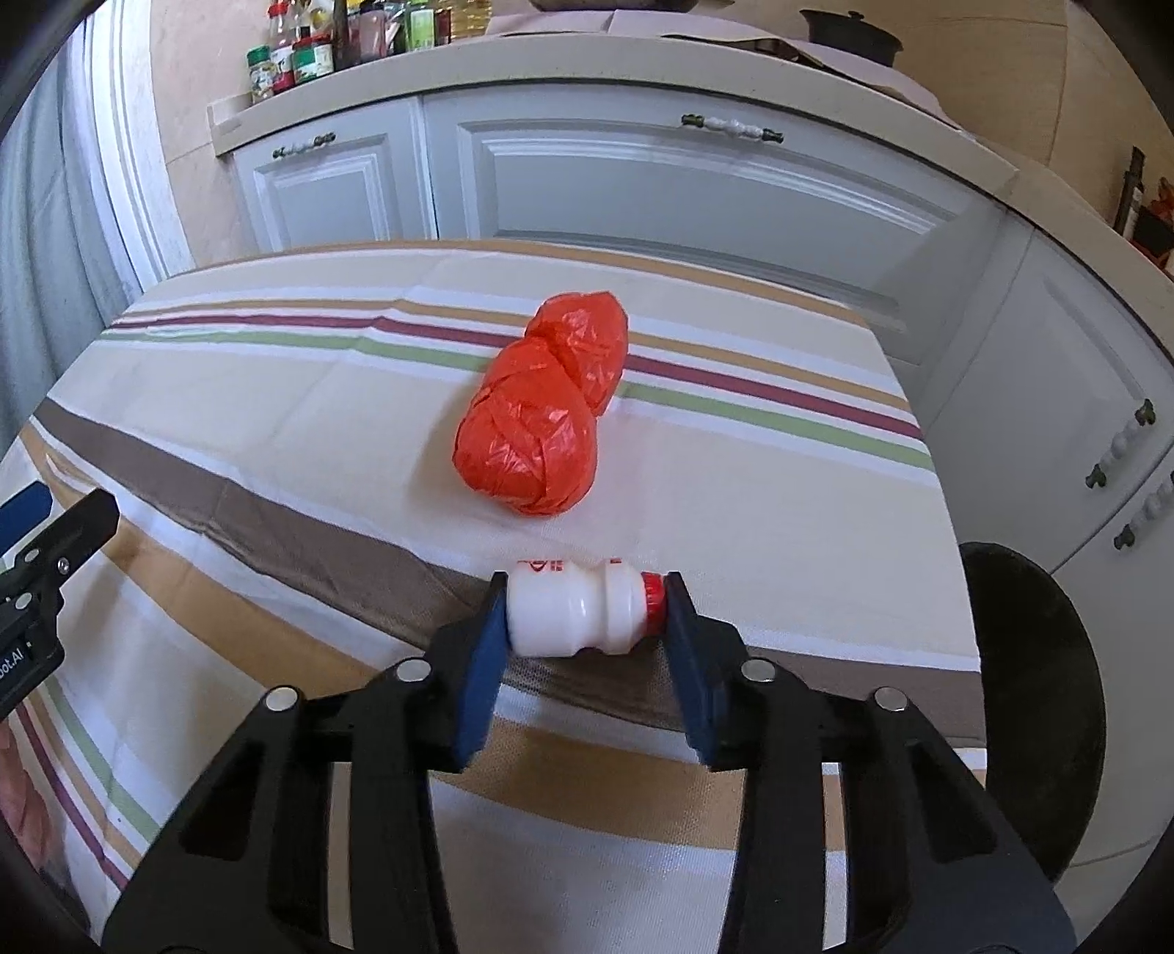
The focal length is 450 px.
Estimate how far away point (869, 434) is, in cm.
17.8
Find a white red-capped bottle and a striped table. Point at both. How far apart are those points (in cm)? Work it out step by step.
White red-capped bottle: at (579, 613), depth ≈ 10.4 cm
Striped table: at (807, 514), depth ≈ 15.0 cm
Difference across the image ≈ 8.3 cm
Depth difference = 15.0 - 10.4 = 4.6 cm
Total distance = √(difference across the image² + depth difference²) = √(8.3² + 4.6²) = 9.5 cm
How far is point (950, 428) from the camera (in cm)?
52.4
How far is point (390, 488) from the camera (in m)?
0.152
